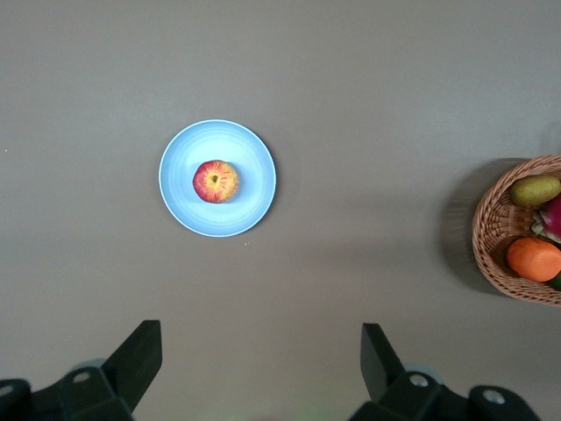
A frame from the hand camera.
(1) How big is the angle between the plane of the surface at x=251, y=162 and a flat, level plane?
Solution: 9°
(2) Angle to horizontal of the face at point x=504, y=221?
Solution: 2°
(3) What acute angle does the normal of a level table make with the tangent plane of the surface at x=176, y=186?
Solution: 69°
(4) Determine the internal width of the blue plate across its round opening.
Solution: 0.185 m
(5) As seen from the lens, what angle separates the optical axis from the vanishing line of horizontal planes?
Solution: 81°
